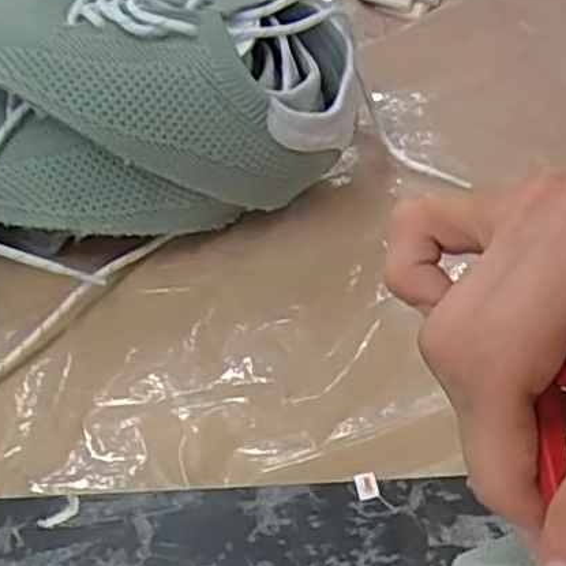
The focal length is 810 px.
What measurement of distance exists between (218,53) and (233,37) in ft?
0.067

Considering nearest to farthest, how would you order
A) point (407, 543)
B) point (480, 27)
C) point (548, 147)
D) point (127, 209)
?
point (407, 543), point (127, 209), point (548, 147), point (480, 27)

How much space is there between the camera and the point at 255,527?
0.907ft

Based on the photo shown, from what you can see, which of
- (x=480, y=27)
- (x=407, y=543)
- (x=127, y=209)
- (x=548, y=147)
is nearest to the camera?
(x=407, y=543)

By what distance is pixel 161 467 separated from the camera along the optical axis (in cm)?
32.2

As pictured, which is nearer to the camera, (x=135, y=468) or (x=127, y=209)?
(x=135, y=468)

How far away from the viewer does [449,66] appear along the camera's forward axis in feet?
1.745

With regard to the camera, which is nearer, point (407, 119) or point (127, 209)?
point (127, 209)

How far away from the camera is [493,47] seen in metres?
0.546

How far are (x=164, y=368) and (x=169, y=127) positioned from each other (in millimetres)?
111

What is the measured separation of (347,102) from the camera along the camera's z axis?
403 mm

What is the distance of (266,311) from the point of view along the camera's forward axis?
0.384 meters

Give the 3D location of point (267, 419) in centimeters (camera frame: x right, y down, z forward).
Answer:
(-0.6, 5.7, 33.3)

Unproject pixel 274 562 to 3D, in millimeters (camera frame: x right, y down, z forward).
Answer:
(-3, 94, 267)

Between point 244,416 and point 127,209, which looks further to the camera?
point 127,209

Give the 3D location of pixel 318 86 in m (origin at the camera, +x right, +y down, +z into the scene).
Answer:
(0.018, -0.099, 0.420)

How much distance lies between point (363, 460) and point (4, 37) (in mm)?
257

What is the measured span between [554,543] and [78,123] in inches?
11.50

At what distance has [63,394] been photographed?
353mm

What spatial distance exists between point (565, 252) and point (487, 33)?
42.8cm

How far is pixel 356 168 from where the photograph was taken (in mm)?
457

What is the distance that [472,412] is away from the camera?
6.46 inches

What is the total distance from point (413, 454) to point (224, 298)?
0.410 feet
